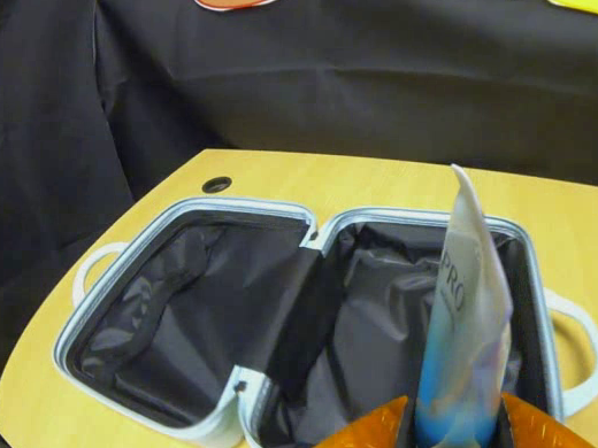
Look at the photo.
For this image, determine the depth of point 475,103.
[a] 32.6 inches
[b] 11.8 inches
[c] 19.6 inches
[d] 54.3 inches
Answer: [c]
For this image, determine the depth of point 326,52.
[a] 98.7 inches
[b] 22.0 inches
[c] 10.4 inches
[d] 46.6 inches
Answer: [b]
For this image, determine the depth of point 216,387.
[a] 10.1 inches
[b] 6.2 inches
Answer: [a]
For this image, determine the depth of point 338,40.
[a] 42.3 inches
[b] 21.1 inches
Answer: [b]
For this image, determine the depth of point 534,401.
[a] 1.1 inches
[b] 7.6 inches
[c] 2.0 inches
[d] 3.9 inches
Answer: [b]
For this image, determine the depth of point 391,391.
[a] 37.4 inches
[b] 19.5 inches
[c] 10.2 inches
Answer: [c]
